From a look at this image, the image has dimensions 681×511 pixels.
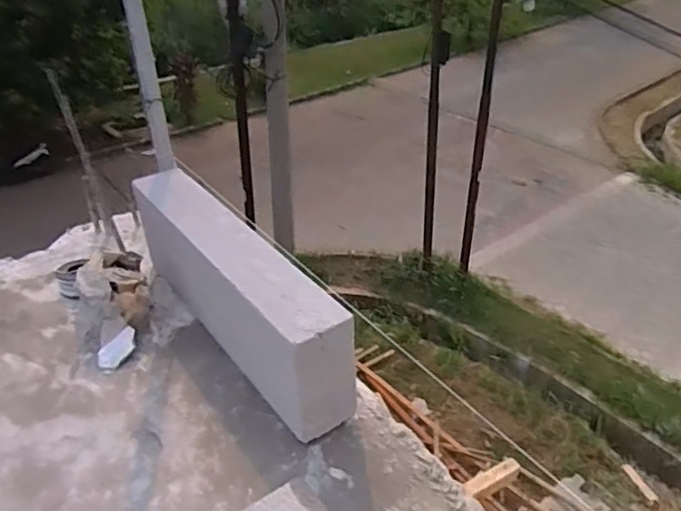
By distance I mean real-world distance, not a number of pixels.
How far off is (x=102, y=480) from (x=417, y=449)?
0.445m

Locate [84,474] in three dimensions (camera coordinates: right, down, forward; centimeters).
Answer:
(-36.0, 30.8, 86.6)

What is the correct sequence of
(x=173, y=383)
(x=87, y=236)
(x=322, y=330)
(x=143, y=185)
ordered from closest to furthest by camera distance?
(x=322, y=330), (x=173, y=383), (x=143, y=185), (x=87, y=236)

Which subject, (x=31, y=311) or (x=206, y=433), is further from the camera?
(x=31, y=311)

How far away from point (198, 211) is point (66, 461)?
0.428m

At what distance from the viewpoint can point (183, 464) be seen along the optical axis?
88.2cm

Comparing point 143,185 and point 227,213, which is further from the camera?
point 143,185

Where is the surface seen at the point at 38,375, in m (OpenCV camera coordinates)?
(-0.507, 0.201, 1.035)

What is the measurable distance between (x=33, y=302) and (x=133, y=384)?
0.339 metres

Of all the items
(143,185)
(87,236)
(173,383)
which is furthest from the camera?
(87,236)

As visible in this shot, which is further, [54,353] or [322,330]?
[54,353]

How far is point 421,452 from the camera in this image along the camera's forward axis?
34.32 inches

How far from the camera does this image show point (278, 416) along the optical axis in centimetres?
96.2

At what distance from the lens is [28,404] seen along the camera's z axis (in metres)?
0.987

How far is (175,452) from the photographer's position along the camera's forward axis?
897mm

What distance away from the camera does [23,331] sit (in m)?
1.130

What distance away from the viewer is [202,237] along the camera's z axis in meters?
0.978

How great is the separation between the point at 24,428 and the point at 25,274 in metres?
0.409

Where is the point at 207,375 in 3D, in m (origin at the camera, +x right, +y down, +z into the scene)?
(-0.224, 0.202, 1.032)

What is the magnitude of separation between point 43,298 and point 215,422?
0.494 meters

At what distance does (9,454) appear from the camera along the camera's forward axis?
0.903 metres

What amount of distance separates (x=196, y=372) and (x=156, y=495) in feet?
0.779

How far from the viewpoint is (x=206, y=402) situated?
0.977m
